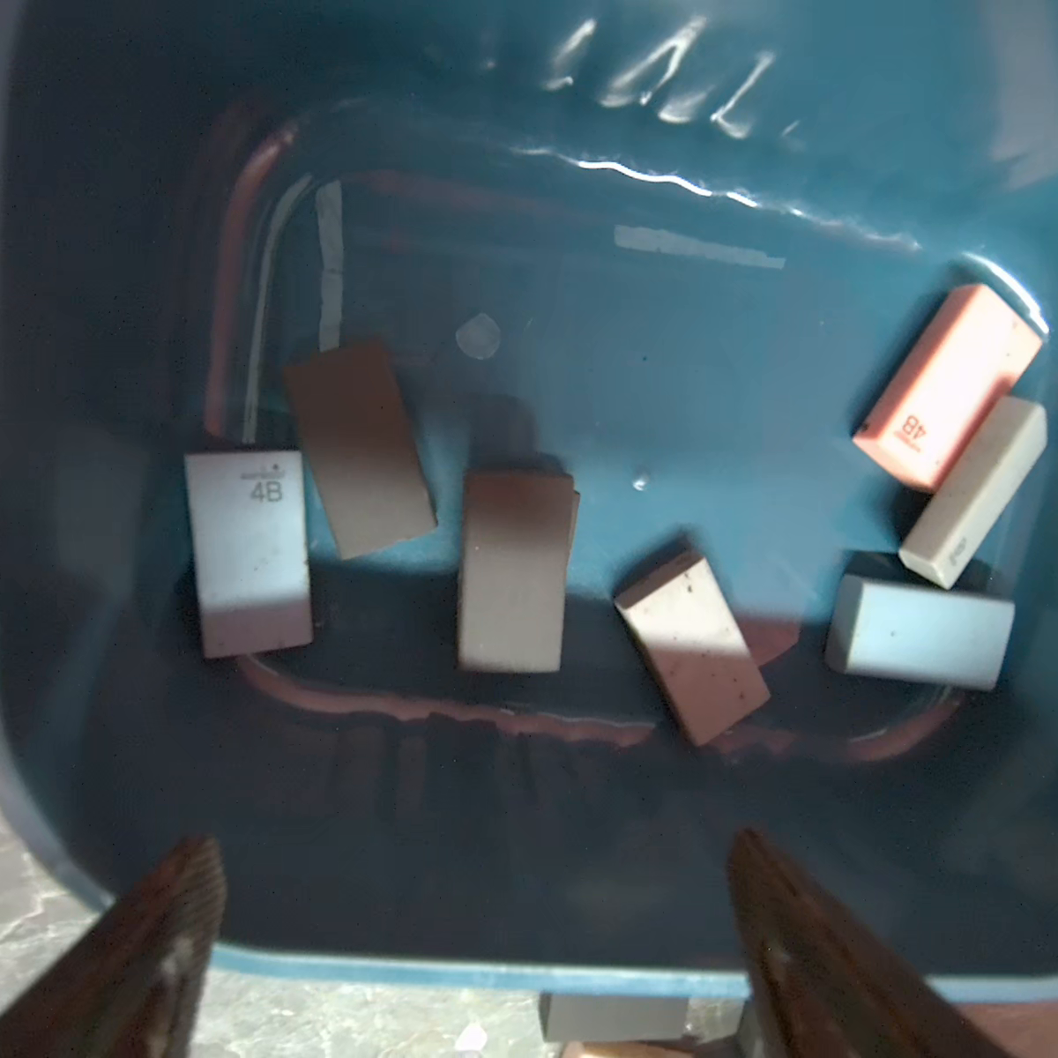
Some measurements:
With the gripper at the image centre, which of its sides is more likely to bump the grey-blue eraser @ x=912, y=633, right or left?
right
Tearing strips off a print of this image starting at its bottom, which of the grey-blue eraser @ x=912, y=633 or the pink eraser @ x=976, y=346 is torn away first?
the grey-blue eraser
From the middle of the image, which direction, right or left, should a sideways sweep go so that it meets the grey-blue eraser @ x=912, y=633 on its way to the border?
right
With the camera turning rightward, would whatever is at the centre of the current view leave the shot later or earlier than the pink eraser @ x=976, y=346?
earlier
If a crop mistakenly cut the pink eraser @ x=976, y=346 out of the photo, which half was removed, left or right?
right
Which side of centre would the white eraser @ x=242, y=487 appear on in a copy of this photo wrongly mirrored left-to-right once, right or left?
right
